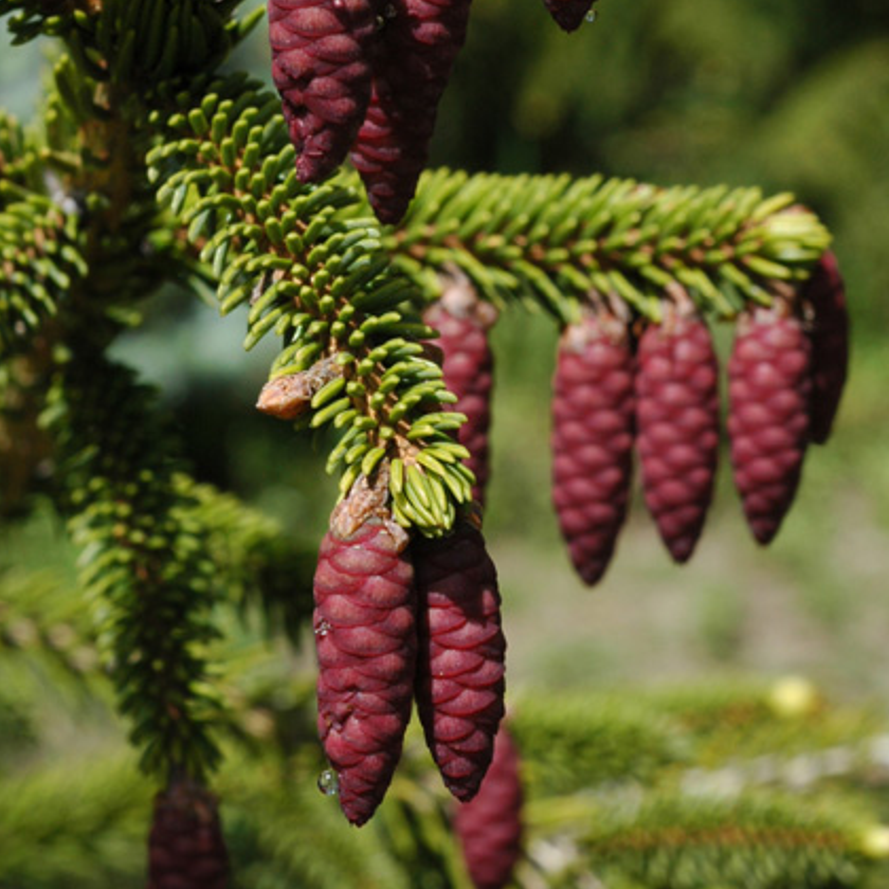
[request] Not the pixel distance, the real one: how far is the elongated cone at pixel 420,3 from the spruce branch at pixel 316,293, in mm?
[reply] 45
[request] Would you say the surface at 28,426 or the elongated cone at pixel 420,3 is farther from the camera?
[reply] surface at 28,426
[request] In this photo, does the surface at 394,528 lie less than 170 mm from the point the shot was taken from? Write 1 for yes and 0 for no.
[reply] 0
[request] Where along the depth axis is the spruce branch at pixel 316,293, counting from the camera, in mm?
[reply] 272
